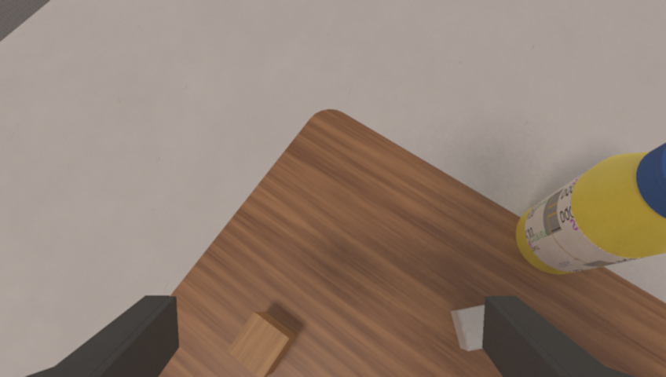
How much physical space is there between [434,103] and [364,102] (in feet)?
0.162

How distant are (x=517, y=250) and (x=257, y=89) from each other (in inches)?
8.19

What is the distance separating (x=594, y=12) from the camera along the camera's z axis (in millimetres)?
280

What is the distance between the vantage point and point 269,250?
247mm

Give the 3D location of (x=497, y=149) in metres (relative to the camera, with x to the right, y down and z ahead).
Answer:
(0.109, -0.026, 0.254)

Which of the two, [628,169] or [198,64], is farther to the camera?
[198,64]

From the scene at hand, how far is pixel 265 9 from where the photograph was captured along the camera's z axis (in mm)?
309

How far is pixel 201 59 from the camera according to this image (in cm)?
29.9

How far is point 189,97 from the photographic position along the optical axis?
0.949ft

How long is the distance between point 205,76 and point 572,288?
28.6 cm

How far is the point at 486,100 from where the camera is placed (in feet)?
0.873

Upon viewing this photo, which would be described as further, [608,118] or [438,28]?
[438,28]

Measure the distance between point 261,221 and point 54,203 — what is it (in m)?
0.151

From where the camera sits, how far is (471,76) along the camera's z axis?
27.3 centimetres

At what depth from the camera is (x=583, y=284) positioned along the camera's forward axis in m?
0.224

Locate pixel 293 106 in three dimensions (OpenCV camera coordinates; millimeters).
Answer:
(-29, -59, 279)

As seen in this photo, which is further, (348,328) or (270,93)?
(270,93)
